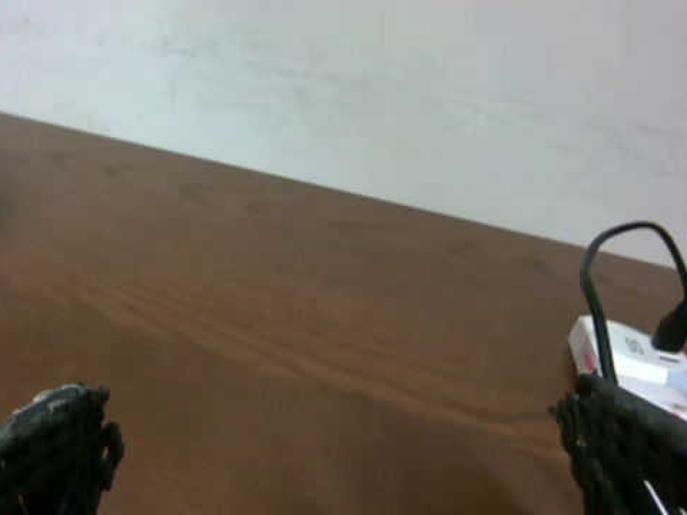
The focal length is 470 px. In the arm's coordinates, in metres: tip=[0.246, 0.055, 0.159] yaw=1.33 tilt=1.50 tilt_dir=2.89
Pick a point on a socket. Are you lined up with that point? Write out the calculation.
Socket: at (637, 362)
Spot straight below the gripper: below the image
Gap right in the image: about 0.225 m
Gap up in the image: about 0.173 m
Image right, in the arm's axes = (cos(yaw), sin(yaw)) = (cos(1.33), sin(1.33)) = (0.238, 0.971)
Image up, in the arm's axes = (-sin(yaw), cos(yaw)) = (-0.971, 0.238)
Move = gap right * image right + gap up * image up = 0.225 * (0.238, 0.971) + 0.173 * (-0.971, 0.238) = (-0.114, 0.260) m
Target = tip + move = (0.246, 0.055) + (-0.114, 0.260) = (0.132, 0.315) m
Length of the move = sqrt((-0.114)^2 + 0.260^2) = 0.284 m
Lined up (within 0.02 m)? 0.284 >= 0.02, so no
